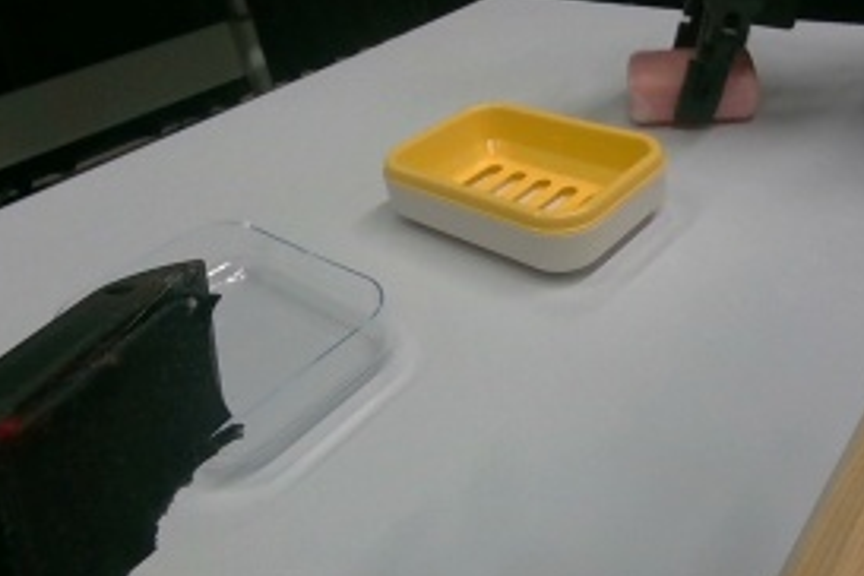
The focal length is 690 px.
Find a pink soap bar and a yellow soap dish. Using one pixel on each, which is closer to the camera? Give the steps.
Pink soap bar: pixel (656, 71), depth ~ 42.5 cm
Yellow soap dish: pixel (533, 181), depth ~ 38.1 cm
Comparison: 38.1 < 42.5
Answer: yellow soap dish
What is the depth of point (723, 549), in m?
0.20
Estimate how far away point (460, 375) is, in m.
0.28
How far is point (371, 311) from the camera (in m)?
0.30
